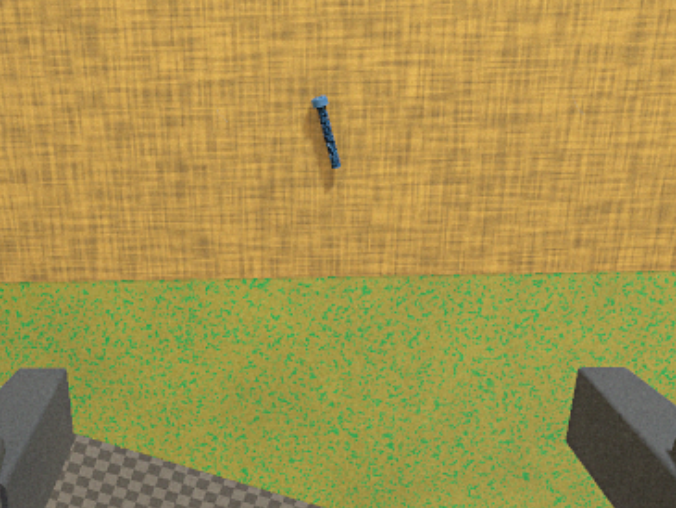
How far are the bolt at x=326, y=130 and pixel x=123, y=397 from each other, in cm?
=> 18.8 cm
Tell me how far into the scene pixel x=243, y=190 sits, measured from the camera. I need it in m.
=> 0.341 m
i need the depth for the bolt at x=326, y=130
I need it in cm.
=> 33.0 cm
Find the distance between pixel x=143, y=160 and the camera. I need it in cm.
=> 33.0 cm
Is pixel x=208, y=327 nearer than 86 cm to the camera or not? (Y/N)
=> Y
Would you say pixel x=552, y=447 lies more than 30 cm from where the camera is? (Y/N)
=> Y
